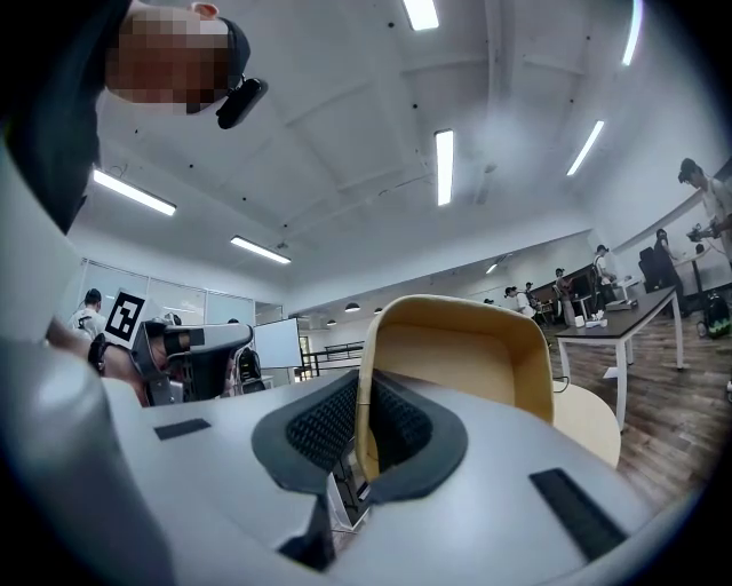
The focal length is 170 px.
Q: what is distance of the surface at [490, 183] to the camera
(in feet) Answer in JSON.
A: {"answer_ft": 8.9}
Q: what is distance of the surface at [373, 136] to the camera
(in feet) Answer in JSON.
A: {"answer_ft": 6.7}
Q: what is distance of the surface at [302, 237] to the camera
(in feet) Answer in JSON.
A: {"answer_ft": 13.0}
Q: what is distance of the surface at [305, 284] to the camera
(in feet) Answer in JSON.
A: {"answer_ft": 15.0}
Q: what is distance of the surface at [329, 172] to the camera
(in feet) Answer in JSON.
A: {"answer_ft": 8.4}
